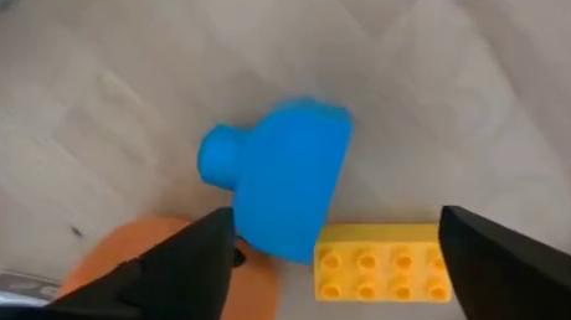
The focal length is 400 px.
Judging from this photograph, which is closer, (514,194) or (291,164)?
(291,164)

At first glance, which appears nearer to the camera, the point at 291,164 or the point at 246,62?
the point at 291,164

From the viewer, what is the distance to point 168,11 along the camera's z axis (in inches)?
7.01

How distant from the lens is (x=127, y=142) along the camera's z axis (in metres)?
0.198

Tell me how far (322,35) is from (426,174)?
0.262 ft

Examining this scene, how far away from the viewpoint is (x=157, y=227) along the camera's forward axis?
0.184 meters

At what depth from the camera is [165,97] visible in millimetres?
190

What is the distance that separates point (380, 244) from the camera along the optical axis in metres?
0.180

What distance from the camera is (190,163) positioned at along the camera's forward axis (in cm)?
19.8

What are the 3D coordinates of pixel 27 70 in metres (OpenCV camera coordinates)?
(-0.122, -0.043, 0.193)

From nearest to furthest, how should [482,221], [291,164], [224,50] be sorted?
[482,221]
[291,164]
[224,50]

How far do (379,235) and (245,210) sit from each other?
65 millimetres

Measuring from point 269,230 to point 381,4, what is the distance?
0.106 m

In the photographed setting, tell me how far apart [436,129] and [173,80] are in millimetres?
122

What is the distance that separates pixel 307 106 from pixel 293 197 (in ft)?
0.126

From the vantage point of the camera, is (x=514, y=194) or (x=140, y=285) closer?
(x=140, y=285)

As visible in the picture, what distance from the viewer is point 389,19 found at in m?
0.168

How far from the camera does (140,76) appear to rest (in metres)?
0.188

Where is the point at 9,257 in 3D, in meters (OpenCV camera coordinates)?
(-0.153, 0.054, 0.226)

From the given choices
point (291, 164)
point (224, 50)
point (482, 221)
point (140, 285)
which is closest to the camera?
point (140, 285)

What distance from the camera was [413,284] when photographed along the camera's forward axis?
0.179 meters

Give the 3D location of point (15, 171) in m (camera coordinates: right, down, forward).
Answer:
(-0.139, 0.006, 0.210)

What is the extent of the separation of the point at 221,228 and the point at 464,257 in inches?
2.19
